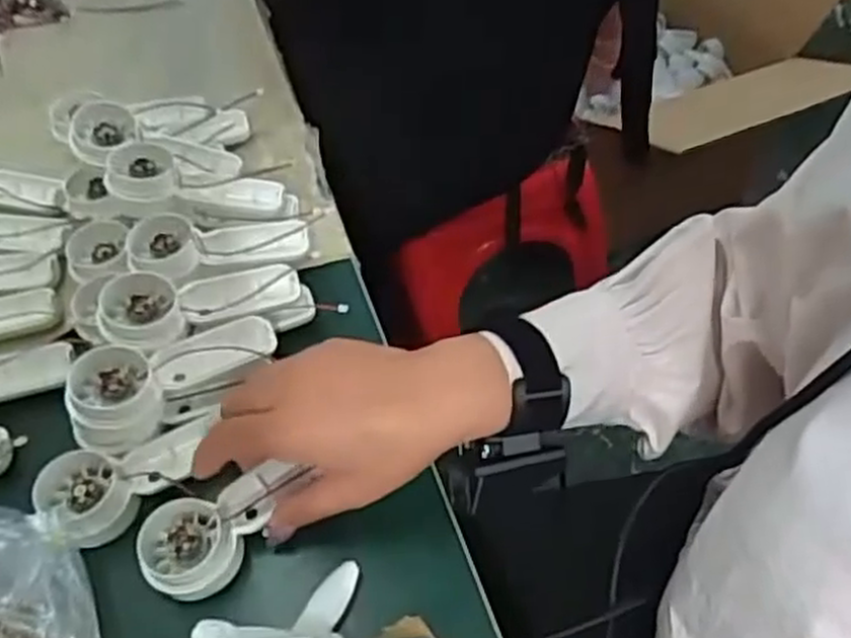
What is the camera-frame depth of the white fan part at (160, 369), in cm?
44.2
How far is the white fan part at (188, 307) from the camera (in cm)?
46.2
